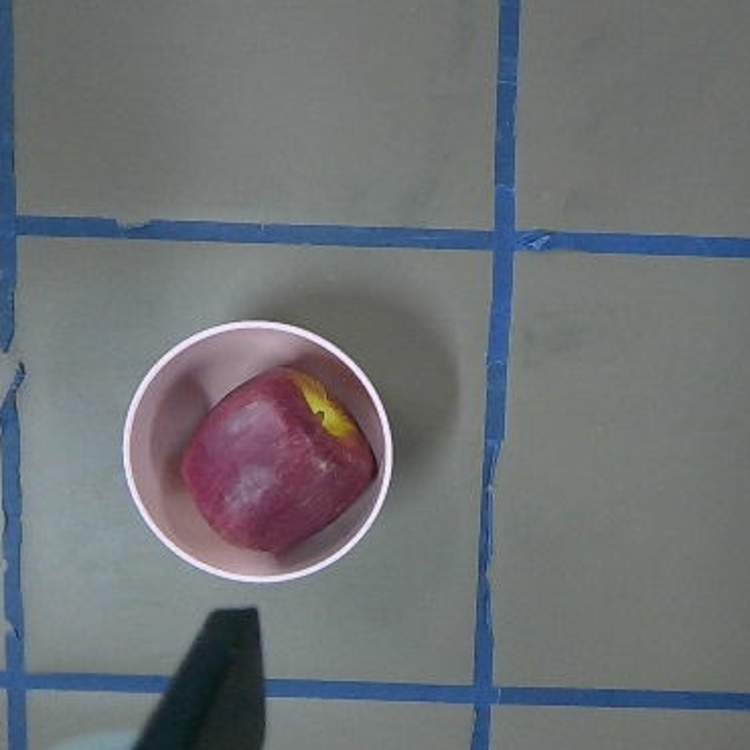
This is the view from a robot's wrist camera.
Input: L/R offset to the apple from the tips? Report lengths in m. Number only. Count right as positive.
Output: -0.097
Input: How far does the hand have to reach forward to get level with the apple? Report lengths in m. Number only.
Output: 0.241
